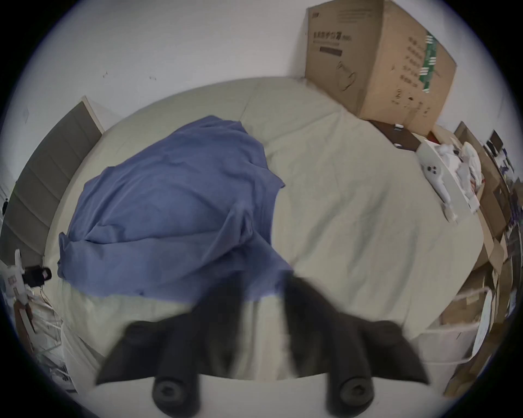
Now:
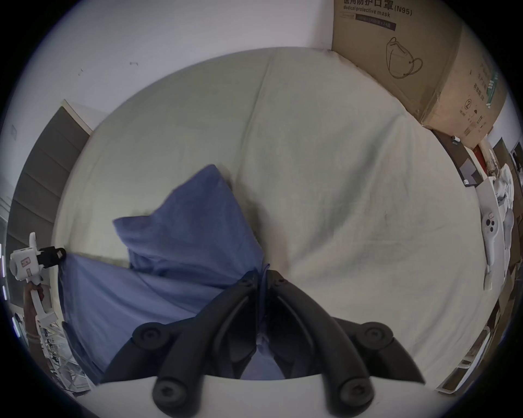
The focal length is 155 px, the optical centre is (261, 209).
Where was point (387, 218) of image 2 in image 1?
[310, 149]
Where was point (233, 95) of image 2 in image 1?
[231, 107]
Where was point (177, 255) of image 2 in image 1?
[201, 163]
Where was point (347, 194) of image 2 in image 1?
[286, 141]
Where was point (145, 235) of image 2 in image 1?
[181, 160]
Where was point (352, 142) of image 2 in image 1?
[294, 125]
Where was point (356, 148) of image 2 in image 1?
[295, 127]
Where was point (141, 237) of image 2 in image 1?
[178, 161]
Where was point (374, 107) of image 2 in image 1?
[316, 110]
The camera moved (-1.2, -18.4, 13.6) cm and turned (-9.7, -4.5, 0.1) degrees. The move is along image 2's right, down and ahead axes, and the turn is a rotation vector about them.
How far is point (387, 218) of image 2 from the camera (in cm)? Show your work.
Same point in image 1: (310, 149)
Lens distortion: too large to triangulate
Depth ≈ 13.3 cm
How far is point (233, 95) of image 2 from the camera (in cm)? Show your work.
Same point in image 1: (231, 107)
Lens distortion: too large to triangulate
Depth ≈ 24.3 cm
